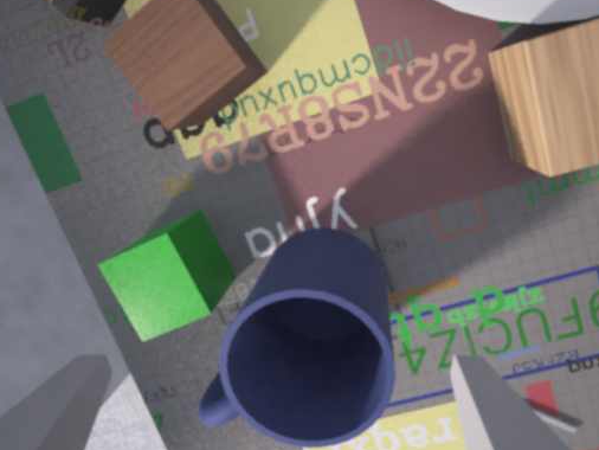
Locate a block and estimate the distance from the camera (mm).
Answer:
(184,56), 191 mm

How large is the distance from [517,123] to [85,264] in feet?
0.792

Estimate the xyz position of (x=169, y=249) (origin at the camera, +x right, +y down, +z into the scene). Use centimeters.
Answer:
(-5.9, 1.1, 21.5)

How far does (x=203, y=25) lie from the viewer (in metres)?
0.186

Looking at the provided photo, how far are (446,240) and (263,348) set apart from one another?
109 millimetres

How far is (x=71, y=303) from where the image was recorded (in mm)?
599

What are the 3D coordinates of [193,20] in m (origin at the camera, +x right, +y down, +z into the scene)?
(-0.043, -0.083, 0.187)

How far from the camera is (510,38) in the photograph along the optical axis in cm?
21.0

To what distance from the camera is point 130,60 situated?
19.5 cm

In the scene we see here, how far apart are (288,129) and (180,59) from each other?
0.215 ft

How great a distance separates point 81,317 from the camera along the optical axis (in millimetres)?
607

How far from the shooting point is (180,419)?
11.64 inches

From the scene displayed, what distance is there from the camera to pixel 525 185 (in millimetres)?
227

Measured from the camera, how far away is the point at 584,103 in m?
0.166

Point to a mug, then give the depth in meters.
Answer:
[309,345], 0.257 meters
